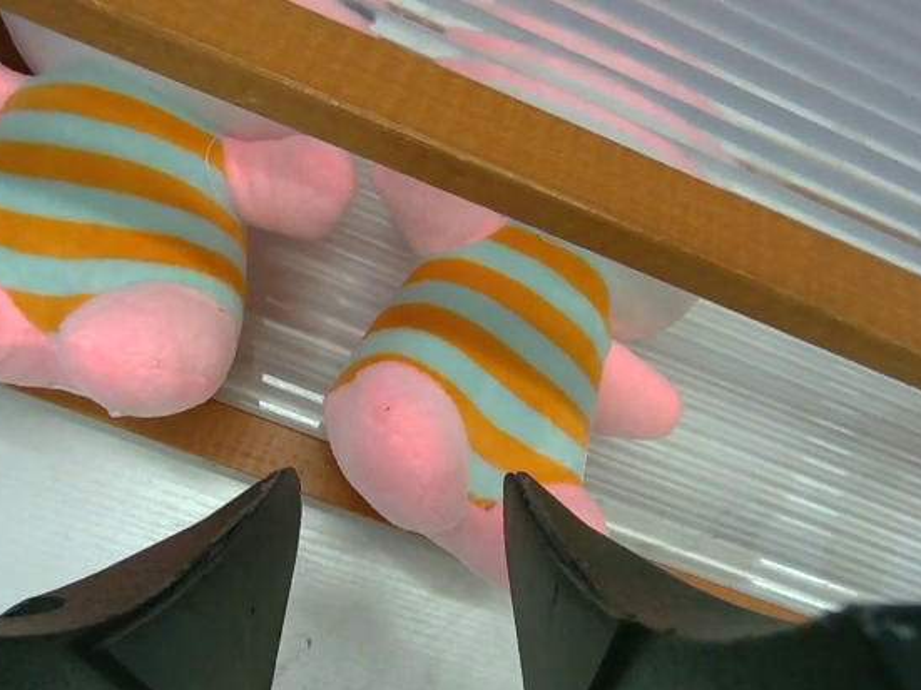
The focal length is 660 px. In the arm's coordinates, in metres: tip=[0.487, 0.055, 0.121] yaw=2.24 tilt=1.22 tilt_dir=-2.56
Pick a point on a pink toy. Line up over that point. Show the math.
Pink toy: at (79, 266)
Where the gripper would land: (389, 500)
Gap right in the image ≈ -0.082 m
Gap up in the image ≈ 0.055 m
Image right, in the arm's axes = (cos(yaw), sin(yaw)) = (cos(2.24), sin(2.24)) = (-0.620, 0.784)
Image up, in the arm's axes = (-sin(yaw), cos(yaw)) = (-0.784, -0.620)
Move = gap right × image right + gap up × image up = -0.082 × (-0.620, 0.784) + 0.055 × (-0.784, -0.620) = (0.008, -0.098) m
New position = tip + move = (0.487, 0.055) + (0.008, -0.098) = (0.495, -0.043) m
Distance to move = √(0.008² + (-0.098)²) = 0.098 m
Lined up before the move (within 0.02 m)? 0.098 ≥ 0.02, so no
